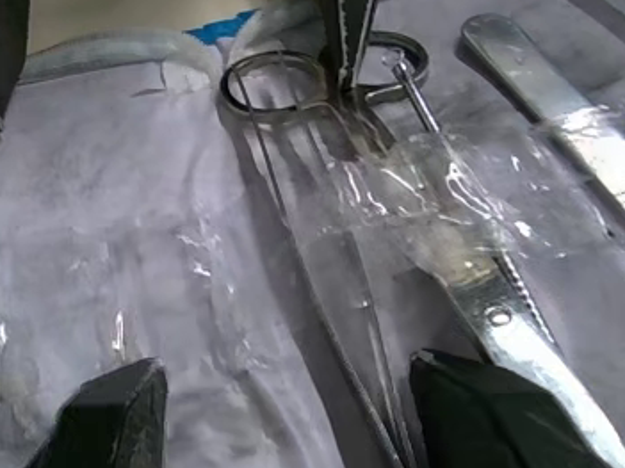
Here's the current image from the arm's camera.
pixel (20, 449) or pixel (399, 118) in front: pixel (20, 449)
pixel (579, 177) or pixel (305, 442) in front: pixel (305, 442)
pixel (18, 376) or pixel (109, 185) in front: pixel (18, 376)
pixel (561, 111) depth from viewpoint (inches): 5.4
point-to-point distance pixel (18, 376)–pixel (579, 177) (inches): 3.8
